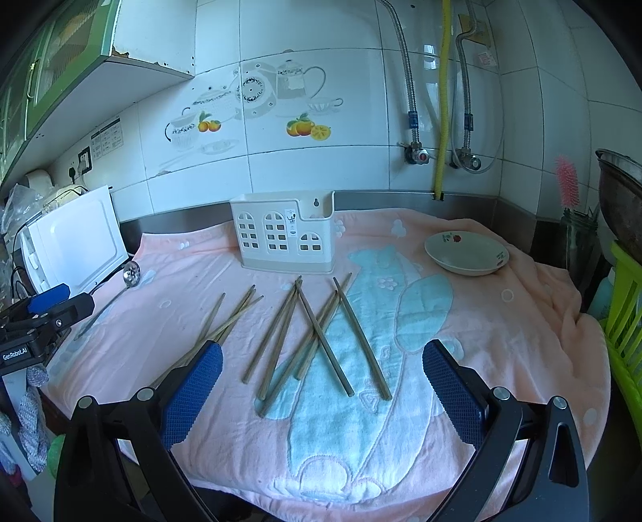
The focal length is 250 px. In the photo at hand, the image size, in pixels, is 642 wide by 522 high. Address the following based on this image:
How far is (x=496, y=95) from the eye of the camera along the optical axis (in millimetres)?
386

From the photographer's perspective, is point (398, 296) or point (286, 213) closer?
point (398, 296)

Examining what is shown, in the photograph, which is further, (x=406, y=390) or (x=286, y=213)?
(x=286, y=213)

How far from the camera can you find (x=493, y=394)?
0.060 meters

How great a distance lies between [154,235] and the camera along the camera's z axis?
594mm

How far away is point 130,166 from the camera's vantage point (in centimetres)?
52.2

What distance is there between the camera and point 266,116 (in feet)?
1.562

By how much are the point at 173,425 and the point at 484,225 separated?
0.707 meters

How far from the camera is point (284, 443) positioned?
191mm

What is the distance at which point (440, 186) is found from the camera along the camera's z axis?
52.0cm

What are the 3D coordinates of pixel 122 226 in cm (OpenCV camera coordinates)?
(-64.2, -15.2, 60.0)

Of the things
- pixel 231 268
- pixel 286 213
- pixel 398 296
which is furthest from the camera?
pixel 231 268

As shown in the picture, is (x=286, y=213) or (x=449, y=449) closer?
(x=449, y=449)

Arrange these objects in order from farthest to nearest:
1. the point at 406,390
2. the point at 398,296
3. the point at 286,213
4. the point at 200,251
the point at 200,251 → the point at 286,213 → the point at 398,296 → the point at 406,390

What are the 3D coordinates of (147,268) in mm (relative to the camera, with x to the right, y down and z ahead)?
(-439, -11, 517)

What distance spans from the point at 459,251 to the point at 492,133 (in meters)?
0.340

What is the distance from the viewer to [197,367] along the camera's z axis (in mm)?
83

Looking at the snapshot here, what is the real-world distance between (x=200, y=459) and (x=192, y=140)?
64.7cm

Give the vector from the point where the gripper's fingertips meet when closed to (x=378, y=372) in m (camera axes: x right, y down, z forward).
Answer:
(0.064, 0.074, 0.128)

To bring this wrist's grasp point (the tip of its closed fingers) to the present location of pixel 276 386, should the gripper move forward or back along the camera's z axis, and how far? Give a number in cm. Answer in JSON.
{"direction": "forward", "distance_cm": 12.2}

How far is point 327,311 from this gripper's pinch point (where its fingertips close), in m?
0.232

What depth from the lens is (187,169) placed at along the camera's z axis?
53.9 cm

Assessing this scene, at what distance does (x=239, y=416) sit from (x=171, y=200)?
0.609m

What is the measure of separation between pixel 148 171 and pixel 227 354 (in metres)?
0.592

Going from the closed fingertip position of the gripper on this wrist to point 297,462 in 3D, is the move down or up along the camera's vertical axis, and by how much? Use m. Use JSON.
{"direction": "down", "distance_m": 0.134}

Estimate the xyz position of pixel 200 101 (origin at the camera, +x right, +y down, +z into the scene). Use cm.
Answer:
(-29.4, -42.3, 44.7)

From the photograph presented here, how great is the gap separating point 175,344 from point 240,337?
0.340 ft
